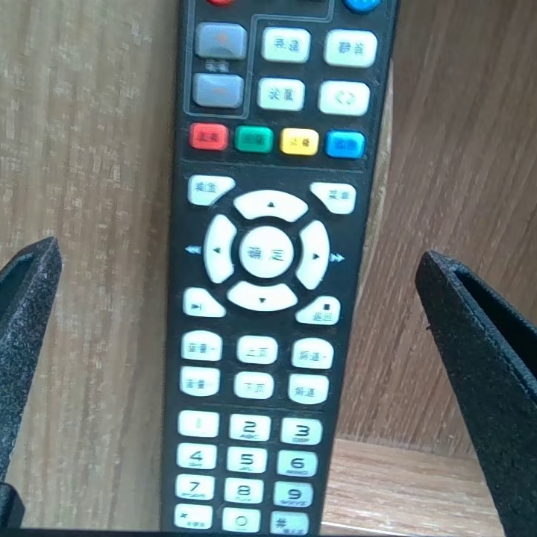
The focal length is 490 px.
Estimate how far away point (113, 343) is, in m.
0.15
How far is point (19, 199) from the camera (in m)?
0.14
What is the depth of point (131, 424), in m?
0.16
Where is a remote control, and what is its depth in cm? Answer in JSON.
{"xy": [286, 58], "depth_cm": 11.1}
